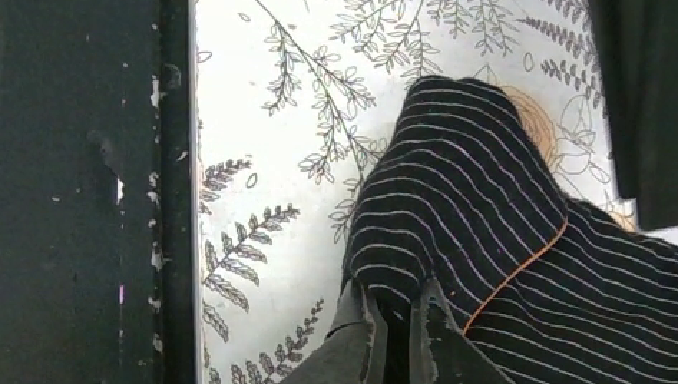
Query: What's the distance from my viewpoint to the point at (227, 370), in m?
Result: 0.162 metres.
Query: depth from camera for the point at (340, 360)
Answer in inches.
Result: 3.7 inches.
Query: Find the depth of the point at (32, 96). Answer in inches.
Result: 6.9 inches.
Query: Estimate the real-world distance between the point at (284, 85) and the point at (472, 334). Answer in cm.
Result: 9.8 centimetres.
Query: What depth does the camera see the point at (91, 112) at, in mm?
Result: 178 millimetres.
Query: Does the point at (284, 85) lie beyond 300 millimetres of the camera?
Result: No.
